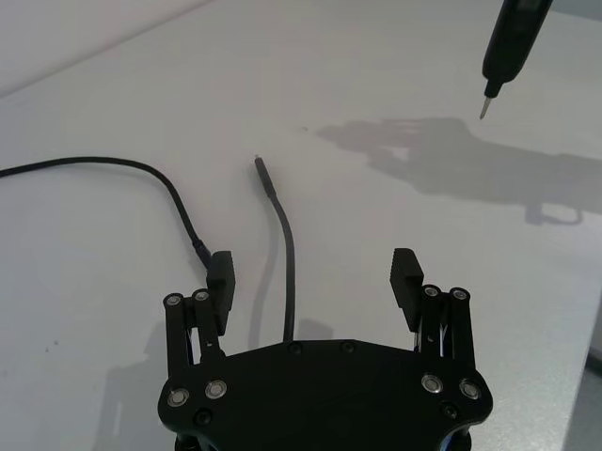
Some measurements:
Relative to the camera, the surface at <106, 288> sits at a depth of 231 mm.
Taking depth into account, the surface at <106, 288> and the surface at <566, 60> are 512 mm apart.
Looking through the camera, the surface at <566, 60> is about 413 mm away.
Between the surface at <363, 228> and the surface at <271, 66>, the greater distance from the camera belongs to the surface at <271, 66>.
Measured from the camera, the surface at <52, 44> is 390 mm away.
